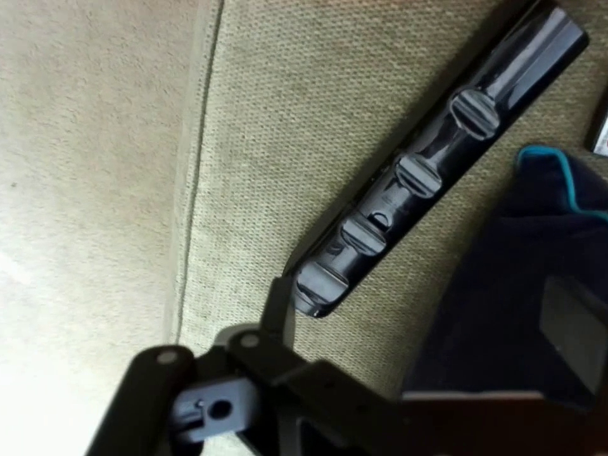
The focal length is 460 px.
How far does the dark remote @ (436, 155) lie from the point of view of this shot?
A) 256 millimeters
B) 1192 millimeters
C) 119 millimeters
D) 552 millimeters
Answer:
A) 256 millimeters
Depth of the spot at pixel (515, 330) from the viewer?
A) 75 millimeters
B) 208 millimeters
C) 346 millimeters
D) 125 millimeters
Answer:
B) 208 millimeters
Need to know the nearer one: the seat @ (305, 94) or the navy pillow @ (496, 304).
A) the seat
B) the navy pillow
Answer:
B) the navy pillow
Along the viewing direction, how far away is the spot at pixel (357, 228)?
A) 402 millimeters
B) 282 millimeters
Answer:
B) 282 millimeters
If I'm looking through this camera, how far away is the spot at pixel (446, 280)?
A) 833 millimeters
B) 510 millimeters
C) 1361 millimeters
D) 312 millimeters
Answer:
D) 312 millimeters
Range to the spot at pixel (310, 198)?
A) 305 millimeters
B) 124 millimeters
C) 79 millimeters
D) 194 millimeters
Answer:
A) 305 millimeters
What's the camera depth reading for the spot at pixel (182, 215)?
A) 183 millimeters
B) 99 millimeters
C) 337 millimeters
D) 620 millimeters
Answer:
C) 337 millimeters
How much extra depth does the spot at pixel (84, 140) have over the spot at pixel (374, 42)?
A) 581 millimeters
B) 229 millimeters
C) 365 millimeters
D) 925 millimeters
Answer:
A) 581 millimeters
